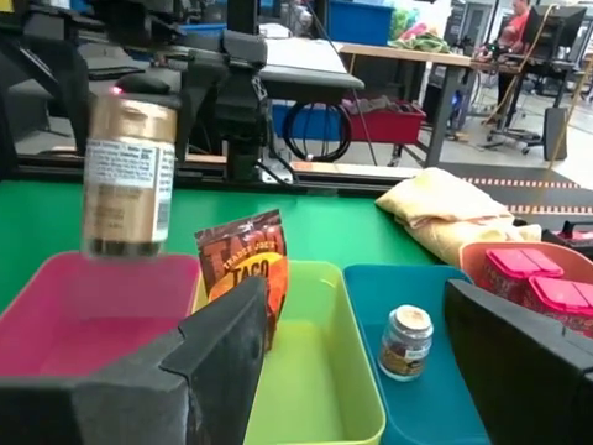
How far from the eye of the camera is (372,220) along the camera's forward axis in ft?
1.99

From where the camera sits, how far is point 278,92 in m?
0.97

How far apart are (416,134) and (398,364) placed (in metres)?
2.38

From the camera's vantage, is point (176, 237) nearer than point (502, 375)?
No

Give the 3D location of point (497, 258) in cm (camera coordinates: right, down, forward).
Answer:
(19.1, 3.5, 37.0)

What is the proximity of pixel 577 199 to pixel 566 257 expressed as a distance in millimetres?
3092

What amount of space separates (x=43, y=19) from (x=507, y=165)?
3.77 metres

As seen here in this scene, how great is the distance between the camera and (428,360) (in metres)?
0.36

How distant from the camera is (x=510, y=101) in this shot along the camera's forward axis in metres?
3.70

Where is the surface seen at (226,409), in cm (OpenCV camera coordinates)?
(-1.3, 3.4, 7.3)

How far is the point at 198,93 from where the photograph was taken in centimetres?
28.8

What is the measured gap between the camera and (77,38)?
0.925ft

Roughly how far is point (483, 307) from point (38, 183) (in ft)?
2.20

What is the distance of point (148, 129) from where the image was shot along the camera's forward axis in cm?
24.0

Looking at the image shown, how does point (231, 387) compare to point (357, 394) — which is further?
point (357, 394)

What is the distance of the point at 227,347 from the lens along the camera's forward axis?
2.87 inches

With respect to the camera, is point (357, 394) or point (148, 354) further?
point (357, 394)
